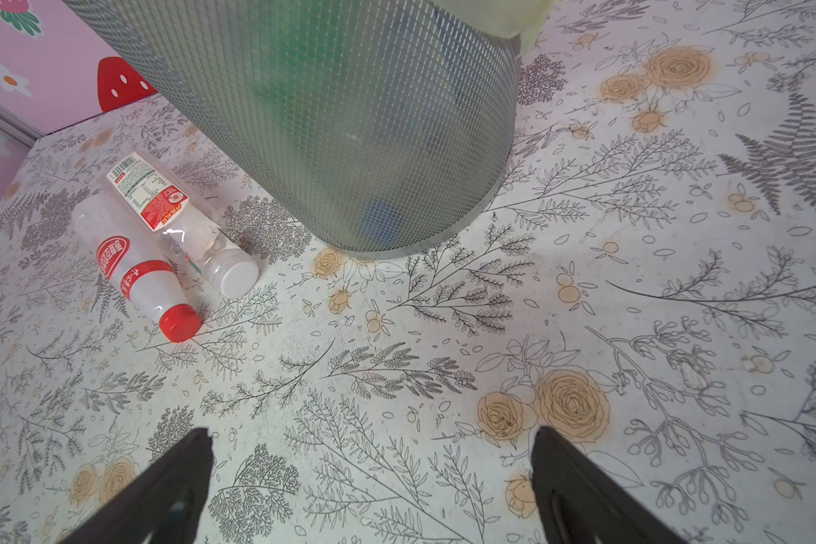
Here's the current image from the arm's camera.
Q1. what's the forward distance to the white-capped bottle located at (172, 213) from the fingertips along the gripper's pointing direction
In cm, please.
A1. approximately 23.6 centimeters

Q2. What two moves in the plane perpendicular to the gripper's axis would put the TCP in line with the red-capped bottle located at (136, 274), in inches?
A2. 8.7 inches left, 2.6 inches down

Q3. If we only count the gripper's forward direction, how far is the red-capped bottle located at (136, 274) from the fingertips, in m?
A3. approximately 0.216 meters

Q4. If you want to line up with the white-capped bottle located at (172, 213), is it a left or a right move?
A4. left

